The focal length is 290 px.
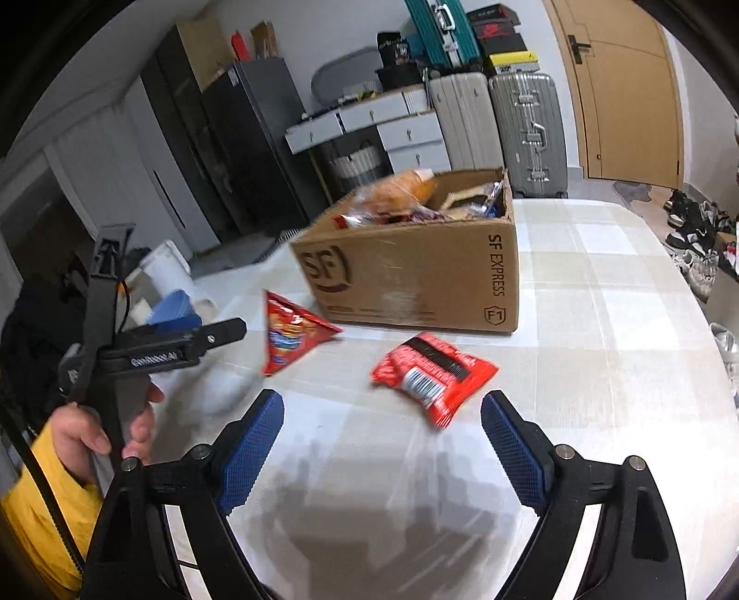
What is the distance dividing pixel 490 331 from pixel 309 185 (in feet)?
7.730

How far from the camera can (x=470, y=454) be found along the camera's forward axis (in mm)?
196

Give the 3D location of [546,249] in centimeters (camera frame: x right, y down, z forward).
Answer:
(22.8, -9.5, 33.9)

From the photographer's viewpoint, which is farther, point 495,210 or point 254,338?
point 254,338

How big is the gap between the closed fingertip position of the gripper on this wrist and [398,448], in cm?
11.6

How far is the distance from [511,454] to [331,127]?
206.9 cm

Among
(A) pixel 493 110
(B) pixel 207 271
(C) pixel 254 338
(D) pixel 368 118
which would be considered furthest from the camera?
(B) pixel 207 271

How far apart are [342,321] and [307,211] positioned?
2203mm

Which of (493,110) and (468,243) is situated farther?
(493,110)

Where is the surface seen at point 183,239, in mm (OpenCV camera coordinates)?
(-2775, -1105, 3153)

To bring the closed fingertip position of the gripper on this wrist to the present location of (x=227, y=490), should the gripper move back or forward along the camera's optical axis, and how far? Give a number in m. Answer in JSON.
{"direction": "back", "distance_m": 0.067}

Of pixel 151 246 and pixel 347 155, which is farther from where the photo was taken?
pixel 151 246

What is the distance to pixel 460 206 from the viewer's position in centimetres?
26.4

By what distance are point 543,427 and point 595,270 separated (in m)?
0.225

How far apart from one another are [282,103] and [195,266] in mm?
2266

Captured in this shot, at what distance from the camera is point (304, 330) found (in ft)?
1.012

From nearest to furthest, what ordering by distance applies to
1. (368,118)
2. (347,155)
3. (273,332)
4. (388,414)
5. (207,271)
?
(388,414)
(273,332)
(368,118)
(347,155)
(207,271)

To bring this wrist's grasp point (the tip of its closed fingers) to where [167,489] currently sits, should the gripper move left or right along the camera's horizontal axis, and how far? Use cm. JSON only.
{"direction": "left", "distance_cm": 6.2}

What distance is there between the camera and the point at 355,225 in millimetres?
272

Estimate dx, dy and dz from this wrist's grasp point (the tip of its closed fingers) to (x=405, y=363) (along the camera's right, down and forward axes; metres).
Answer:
(0.019, 0.002, 0.110)

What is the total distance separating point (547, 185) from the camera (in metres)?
1.338

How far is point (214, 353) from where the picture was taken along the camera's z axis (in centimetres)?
41.5

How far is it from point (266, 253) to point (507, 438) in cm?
248.2

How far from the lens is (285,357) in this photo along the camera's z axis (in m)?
0.314

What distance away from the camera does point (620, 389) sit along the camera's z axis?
0.177m

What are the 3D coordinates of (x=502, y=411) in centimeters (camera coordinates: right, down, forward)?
(4.5, 3.5, 9.6)

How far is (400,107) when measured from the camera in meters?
1.384
